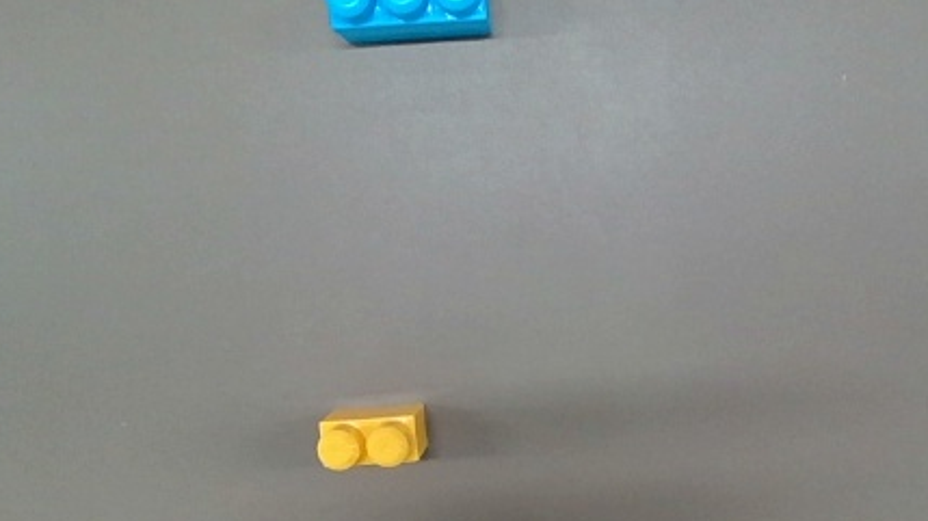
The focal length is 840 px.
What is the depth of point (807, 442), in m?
0.582
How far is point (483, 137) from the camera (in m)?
0.548
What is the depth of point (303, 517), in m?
0.592
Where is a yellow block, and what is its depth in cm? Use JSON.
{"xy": [388, 435], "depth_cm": 53.4}
